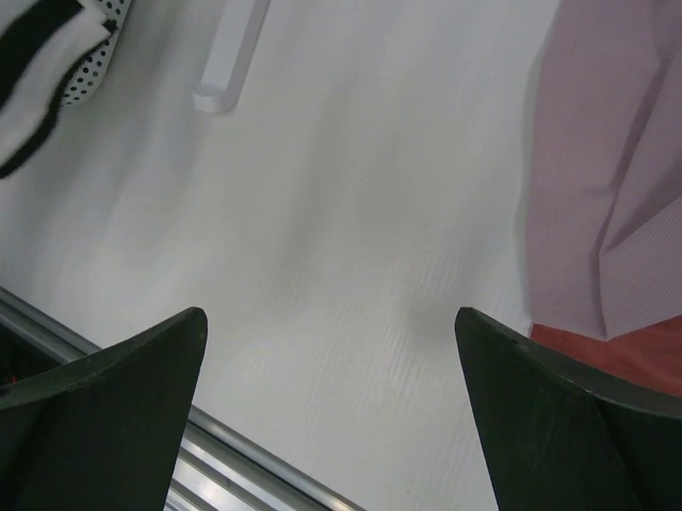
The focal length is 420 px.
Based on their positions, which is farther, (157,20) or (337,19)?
(157,20)

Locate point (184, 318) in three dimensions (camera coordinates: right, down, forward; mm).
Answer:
(-48, 18, 128)

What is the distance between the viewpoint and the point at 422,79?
32.3 centimetres

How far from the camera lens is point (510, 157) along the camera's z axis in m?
0.297

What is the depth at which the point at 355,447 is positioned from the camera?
12.62 inches

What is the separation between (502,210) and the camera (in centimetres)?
29.6

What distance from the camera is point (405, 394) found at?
0.310 m

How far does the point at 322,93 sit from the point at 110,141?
9.44 inches

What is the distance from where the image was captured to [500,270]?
29.4 centimetres

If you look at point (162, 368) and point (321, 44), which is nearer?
point (162, 368)

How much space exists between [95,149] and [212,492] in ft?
1.186

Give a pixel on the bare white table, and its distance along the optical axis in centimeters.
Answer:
(352, 214), 33.5 centimeters

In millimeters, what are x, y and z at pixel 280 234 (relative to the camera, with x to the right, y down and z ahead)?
(-51, -21, 355)

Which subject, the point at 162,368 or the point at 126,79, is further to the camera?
the point at 126,79

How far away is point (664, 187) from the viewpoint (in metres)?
0.218

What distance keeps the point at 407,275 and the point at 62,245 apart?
1.232ft

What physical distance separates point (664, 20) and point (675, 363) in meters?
0.206

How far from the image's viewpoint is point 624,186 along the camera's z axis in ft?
0.765
